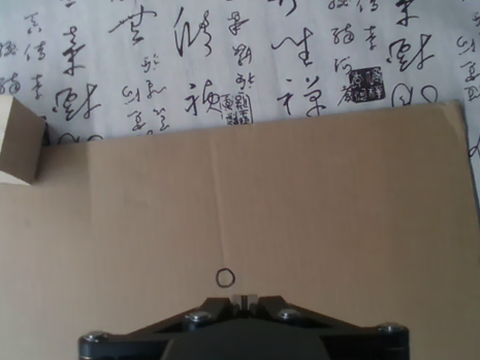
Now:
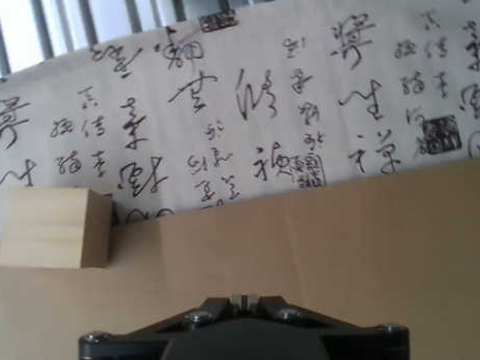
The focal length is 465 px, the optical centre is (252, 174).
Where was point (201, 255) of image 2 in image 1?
[127, 180]
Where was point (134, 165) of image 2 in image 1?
[70, 91]
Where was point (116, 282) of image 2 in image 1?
[42, 199]
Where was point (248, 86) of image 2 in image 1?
[186, 24]
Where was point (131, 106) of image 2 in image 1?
[73, 34]
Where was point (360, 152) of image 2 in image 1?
[288, 95]
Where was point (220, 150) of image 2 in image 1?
[154, 82]
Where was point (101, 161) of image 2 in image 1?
[39, 84]
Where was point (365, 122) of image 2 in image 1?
[295, 67]
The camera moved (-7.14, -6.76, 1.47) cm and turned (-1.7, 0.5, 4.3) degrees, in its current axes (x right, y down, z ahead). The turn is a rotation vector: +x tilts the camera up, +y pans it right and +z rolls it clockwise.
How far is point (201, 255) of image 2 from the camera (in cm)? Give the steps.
Match in image 1: (127, 180)
Lens distortion: small
With the camera's turn undone = (127, 180) rotated by (1.7, -0.5, -4.3) degrees = (123, 176)
Parallax in y = 176 - 255 = -79 px
Pixels from centre = 176 - 174 = 2 px
Depth = (focal length × move down - pixels from centre × move ahead) / parallax = (465 × (-6.76) - 2 × 1.47) / (-79) = (-3143.4 - 2.94) / (-79) = -3146.34 / (-79) = 39.8 cm
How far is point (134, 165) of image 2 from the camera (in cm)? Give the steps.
Match in image 1: (70, 91)
Lens distortion: small
With the camera's turn undone = (70, 91) rotated by (1.7, -0.5, -4.3) degrees = (58, 91)
Parallax in x = 58 - 134 = -76 px
Pixels from centre = 58 - 252 = -194 px
Depth = (focal length × move right - pixels from centre × move ahead) / parallax = (465 × (-7.14) - (-194) × 1.47) / (-76) = (-3320.1 - (-285.18)) / (-76) = -3034.92 / (-76) = 39.9 cm
